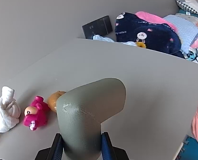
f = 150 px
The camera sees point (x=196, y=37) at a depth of 780 mm.
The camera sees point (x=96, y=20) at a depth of 626 mm.
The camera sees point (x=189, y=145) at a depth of 791 mm.
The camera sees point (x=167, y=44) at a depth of 493 mm.
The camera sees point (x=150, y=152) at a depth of 166 mm.
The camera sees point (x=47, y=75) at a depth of 382 mm.
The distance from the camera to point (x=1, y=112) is 224 mm.
